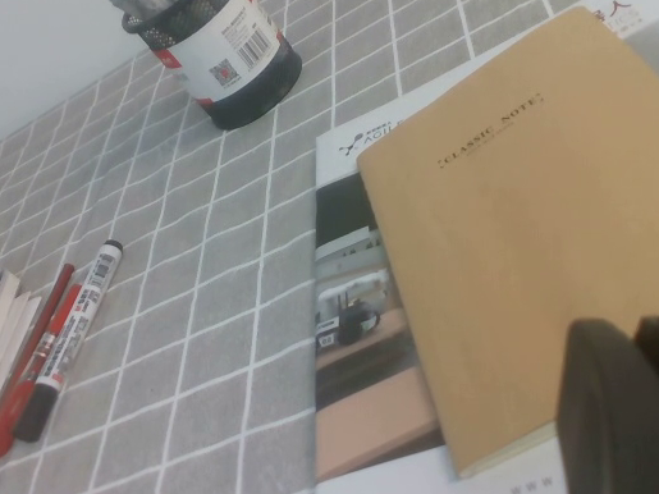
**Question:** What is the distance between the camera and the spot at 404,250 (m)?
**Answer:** 0.359 m

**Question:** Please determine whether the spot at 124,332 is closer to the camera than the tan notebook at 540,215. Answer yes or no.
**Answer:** No

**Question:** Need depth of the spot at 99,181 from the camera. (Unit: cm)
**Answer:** 64.6 cm

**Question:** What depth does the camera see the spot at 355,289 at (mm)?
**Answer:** 373 mm

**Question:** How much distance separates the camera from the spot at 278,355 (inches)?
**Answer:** 15.1 in

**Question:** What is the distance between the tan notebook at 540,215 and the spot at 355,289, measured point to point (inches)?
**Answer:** 3.8 in

